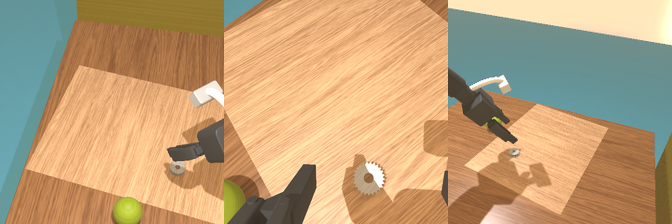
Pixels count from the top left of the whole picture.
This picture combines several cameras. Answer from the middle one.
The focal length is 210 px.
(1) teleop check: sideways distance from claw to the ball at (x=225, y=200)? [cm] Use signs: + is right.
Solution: -13.7
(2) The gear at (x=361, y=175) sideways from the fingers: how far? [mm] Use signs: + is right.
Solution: -14
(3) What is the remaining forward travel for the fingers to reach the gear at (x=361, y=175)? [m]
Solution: 0.080
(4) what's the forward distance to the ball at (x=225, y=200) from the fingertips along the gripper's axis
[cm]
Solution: 3.8
